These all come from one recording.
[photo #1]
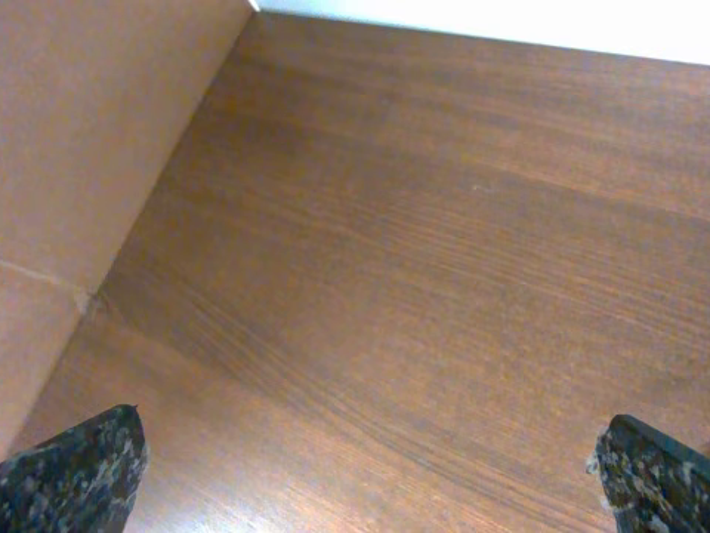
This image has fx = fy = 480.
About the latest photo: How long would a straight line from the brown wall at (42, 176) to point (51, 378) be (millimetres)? Looks like 226 mm.
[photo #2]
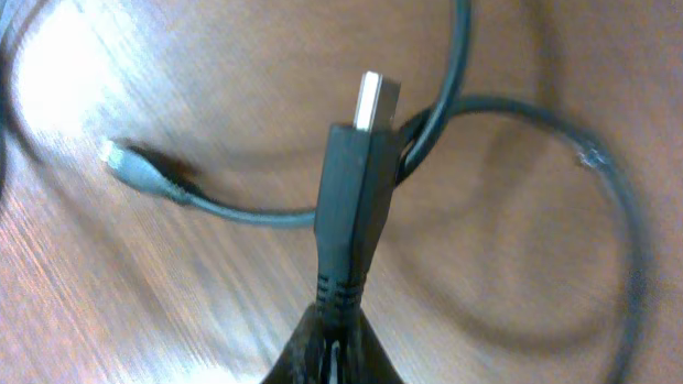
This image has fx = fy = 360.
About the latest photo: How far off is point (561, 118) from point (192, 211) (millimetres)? About 148 mm, straight-line.
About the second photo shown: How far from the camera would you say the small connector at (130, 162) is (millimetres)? 148 mm, roughly.
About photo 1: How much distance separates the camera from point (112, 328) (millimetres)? Around 549 mm.
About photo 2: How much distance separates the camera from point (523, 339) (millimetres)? The depth is 139 mm.
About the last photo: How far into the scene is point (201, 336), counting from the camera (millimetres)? Point (201, 336) sits about 155 mm away.
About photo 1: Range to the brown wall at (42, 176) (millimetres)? It's 490 mm away.
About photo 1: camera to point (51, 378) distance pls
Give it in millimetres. Estimated at 555 mm.
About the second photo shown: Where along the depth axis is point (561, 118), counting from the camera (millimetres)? 129 mm or so.
